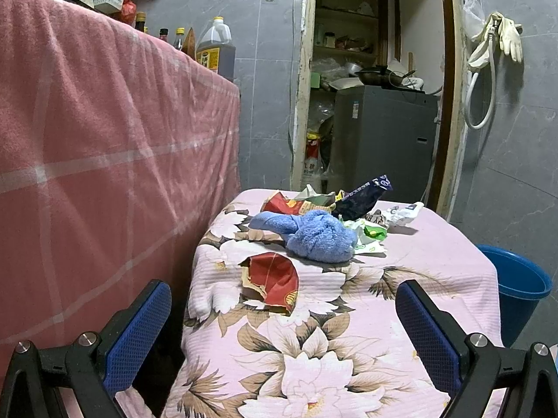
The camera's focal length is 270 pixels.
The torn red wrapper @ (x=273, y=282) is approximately 6 centimetres in width.
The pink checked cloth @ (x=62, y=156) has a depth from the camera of 12 centimetres.
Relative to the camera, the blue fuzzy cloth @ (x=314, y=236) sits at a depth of 30 centimetres.
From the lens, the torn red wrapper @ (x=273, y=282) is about 27 centimetres away.
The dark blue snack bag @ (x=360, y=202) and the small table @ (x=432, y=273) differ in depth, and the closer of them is the small table.
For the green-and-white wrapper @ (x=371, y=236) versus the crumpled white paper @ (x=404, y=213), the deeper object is the crumpled white paper.
